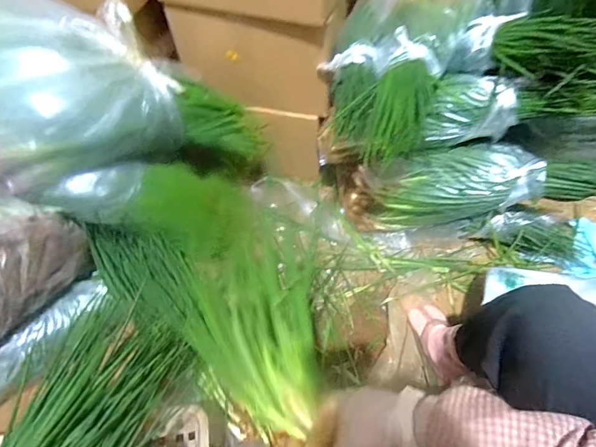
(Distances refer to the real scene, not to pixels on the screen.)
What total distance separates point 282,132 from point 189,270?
41.9 centimetres

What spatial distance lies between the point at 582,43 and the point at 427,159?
1.090 ft

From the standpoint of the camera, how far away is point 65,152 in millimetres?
730

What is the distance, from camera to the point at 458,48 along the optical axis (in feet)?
2.365

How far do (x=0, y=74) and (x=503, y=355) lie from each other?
87.6 cm

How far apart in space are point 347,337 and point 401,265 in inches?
8.74

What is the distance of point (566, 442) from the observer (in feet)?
0.948

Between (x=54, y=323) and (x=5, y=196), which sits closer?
(x=5, y=196)

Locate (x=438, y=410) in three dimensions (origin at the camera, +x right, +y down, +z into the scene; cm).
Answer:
(12.2, 16.2, 33.5)

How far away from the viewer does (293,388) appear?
1.393 ft

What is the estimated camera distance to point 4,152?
0.684 meters

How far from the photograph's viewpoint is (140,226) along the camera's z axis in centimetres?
85.5

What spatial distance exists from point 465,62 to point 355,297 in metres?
0.541

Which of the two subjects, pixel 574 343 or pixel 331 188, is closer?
pixel 574 343

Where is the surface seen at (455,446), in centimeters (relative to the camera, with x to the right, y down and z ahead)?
(12.8, 18.0, 31.2)

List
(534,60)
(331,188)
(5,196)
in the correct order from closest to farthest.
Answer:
(534,60)
(5,196)
(331,188)

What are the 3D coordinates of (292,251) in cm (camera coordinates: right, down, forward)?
(-1.1, 7.1, 99.8)

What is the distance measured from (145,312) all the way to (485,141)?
2.579ft

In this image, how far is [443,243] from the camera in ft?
3.124

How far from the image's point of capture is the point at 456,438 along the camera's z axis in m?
0.313

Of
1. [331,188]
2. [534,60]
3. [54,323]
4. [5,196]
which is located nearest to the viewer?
[534,60]

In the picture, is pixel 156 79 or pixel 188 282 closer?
pixel 156 79

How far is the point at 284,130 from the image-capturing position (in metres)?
1.029
